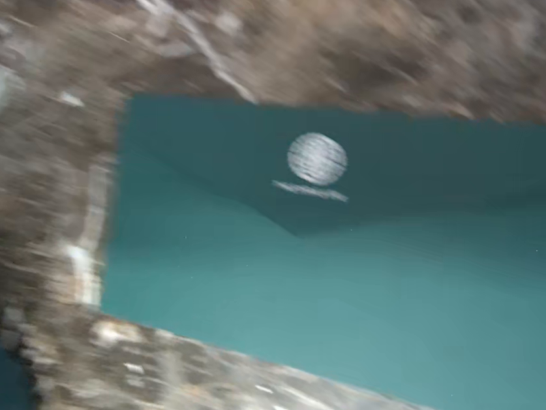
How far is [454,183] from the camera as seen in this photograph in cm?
18.0

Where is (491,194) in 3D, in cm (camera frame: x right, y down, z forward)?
(8.7, -0.4, 17.5)

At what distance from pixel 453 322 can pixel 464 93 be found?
87 mm

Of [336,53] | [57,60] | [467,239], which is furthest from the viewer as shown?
[57,60]

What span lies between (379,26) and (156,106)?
11.6 cm

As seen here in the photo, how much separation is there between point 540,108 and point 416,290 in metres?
0.082

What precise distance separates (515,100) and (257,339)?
0.145 metres

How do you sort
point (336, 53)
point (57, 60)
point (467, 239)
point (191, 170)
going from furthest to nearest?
point (57, 60) → point (191, 170) → point (336, 53) → point (467, 239)

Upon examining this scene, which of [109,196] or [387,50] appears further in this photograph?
[109,196]

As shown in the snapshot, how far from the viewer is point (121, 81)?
0.778ft

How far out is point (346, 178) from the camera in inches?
7.65

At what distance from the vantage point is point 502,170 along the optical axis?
0.174 meters

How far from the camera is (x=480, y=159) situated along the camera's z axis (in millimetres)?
177

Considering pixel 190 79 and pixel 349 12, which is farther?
pixel 190 79

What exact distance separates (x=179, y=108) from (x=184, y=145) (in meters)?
0.019

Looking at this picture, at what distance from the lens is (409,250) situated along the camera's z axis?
185 mm

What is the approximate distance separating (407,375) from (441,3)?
0.477 ft

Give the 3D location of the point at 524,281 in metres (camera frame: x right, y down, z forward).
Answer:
(0.097, 0.027, 0.170)

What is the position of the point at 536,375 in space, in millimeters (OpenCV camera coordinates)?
(100, 60, 167)

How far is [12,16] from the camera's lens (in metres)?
0.266

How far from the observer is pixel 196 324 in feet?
0.706

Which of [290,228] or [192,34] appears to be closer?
[290,228]

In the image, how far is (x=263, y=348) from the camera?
0.668 ft
